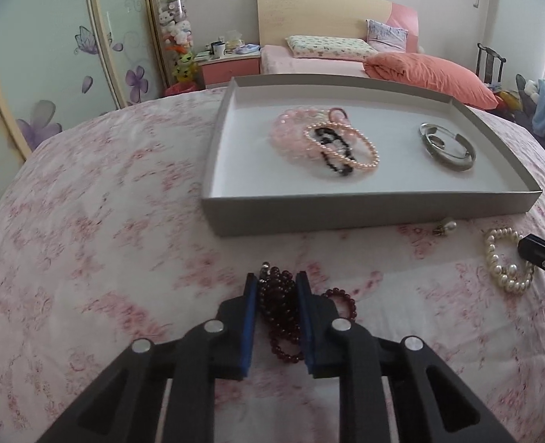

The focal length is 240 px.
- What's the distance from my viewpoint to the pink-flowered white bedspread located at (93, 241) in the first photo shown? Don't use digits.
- Fifteen centimetres
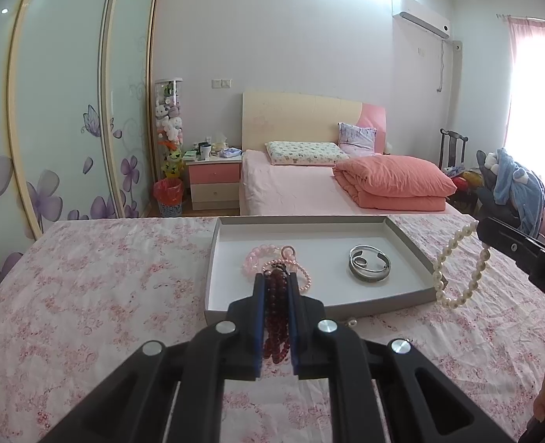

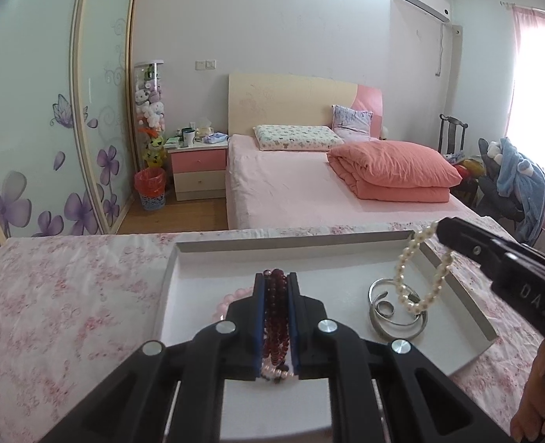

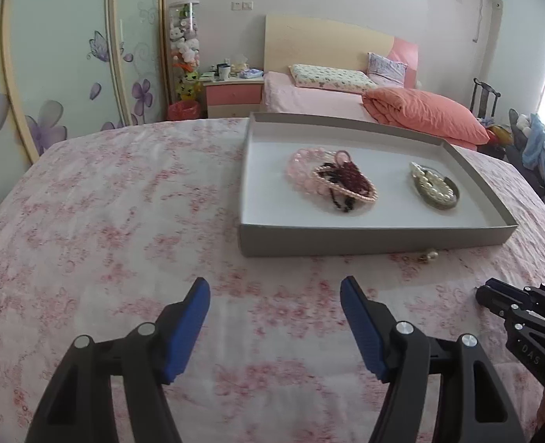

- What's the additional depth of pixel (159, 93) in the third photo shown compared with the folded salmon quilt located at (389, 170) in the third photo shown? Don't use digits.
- Fifty-one centimetres
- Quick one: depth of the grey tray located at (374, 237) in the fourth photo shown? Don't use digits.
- Seventeen centimetres
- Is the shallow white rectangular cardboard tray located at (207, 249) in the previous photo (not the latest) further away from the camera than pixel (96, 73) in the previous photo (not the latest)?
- No
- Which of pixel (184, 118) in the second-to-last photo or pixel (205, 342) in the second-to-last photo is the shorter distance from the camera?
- Pixel (205, 342) in the second-to-last photo
